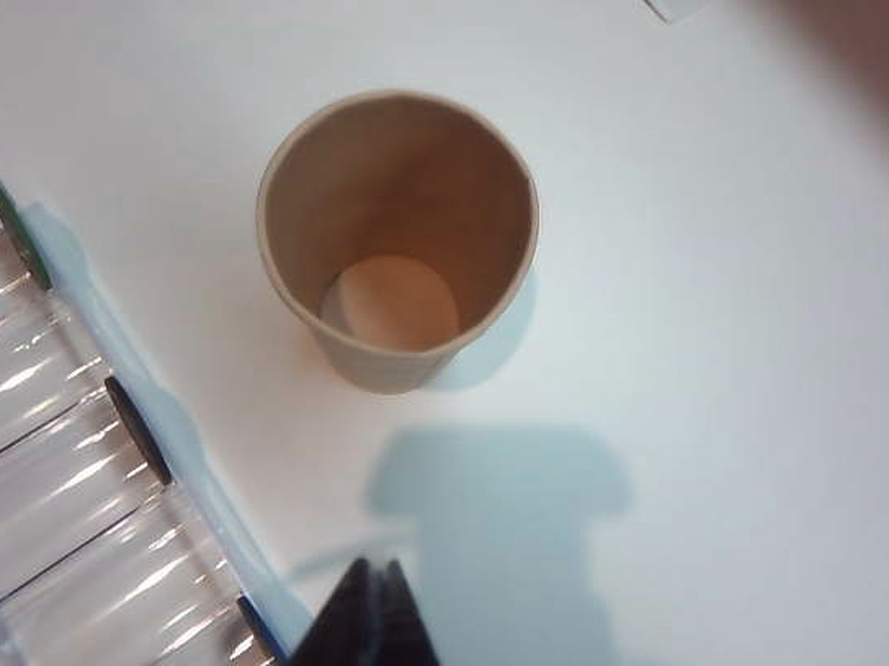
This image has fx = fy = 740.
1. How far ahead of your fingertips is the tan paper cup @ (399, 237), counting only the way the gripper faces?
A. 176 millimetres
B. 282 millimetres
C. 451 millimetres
A
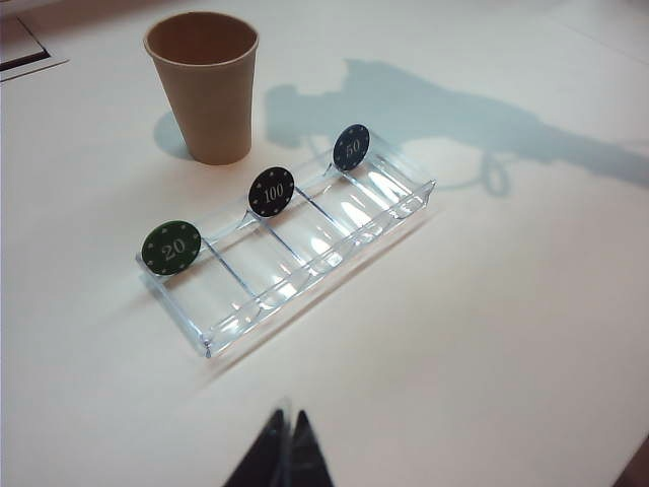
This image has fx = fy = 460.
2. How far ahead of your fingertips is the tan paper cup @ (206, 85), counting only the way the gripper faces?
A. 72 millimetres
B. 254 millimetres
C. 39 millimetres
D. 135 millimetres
B
